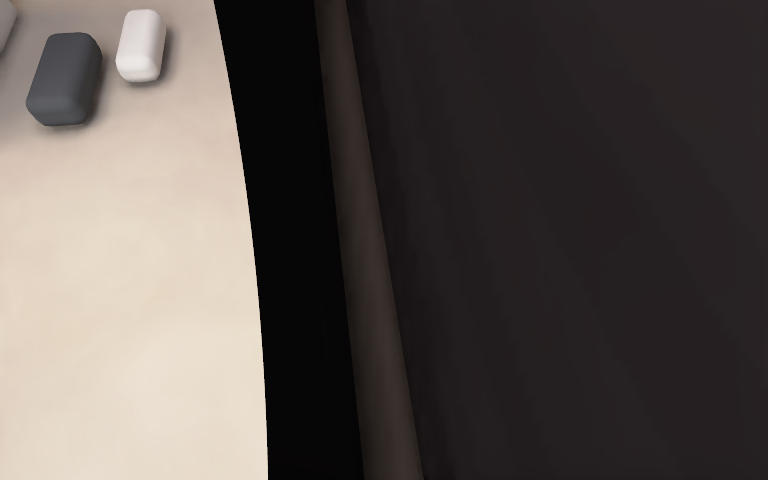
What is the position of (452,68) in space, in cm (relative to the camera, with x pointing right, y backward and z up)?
(5.1, -33.5, 12.8)

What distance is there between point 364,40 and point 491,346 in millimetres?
833

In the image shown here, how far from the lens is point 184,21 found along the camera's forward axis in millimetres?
1348

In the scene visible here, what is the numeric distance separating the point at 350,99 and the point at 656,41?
1.139 meters

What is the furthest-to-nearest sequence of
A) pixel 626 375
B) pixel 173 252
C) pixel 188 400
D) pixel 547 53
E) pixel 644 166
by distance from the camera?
1. pixel 173 252
2. pixel 188 400
3. pixel 547 53
4. pixel 626 375
5. pixel 644 166

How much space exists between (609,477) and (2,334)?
1.081 metres

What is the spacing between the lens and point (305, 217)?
0.169ft

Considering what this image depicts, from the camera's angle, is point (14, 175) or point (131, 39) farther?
point (131, 39)

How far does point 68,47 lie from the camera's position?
114.3 cm

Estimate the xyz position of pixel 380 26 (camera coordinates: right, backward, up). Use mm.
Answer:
(-5, -695, 332)

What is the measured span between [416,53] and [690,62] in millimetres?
369

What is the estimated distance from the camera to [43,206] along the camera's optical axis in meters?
1.012

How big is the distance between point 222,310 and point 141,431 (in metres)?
0.248

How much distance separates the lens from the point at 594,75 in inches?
6.31

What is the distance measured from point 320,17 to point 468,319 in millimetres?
1287

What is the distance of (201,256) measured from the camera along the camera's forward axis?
0.963 meters

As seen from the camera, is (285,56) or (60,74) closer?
(285,56)

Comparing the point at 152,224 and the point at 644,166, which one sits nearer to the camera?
the point at 644,166

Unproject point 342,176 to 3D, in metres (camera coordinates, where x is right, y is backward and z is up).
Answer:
(-0.100, -1.080, 0.153)

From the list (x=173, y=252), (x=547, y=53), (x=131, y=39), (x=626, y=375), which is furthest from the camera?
(x=131, y=39)

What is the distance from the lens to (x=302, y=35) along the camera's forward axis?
0.104 m

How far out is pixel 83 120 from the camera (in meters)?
1.117

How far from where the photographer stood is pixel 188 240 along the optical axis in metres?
0.981
